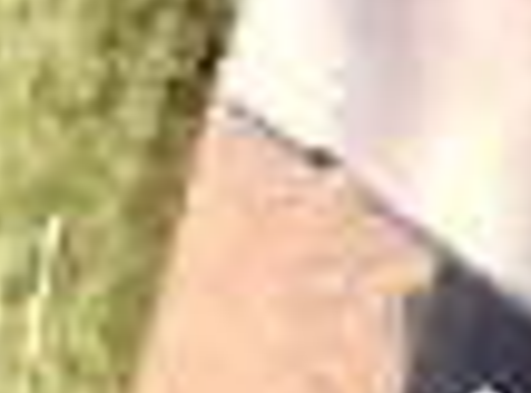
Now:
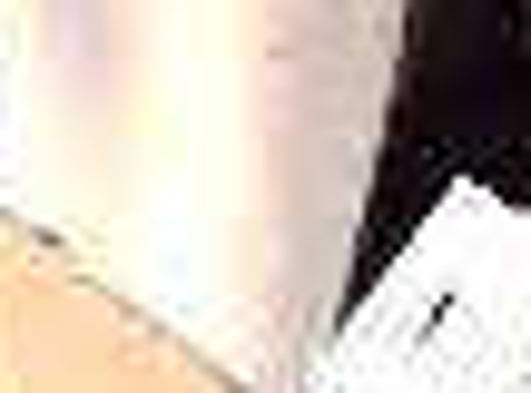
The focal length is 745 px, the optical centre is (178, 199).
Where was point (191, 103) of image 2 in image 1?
[483, 34]
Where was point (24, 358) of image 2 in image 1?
[198, 312]
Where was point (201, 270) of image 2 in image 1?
[472, 187]
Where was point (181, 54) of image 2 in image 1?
out of view
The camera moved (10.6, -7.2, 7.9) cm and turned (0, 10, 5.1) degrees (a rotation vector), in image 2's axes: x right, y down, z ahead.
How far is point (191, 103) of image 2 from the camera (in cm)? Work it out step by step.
Same point in image 1: (483, 34)
Lens distortion: too large to triangulate
Depth by eye ≈ 44.5 cm
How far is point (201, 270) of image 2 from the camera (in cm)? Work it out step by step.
Same point in image 1: (472, 187)
Lens distortion: too large to triangulate
Depth by eye ≈ 46.7 cm
